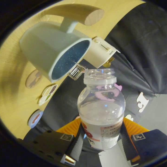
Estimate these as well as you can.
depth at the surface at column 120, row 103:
82 millimeters
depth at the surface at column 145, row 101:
943 millimeters
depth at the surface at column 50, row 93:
437 millimeters
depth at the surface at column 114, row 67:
849 millimeters
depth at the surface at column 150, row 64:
630 millimeters
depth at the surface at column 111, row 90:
87 millimeters
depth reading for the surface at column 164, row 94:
813 millimeters
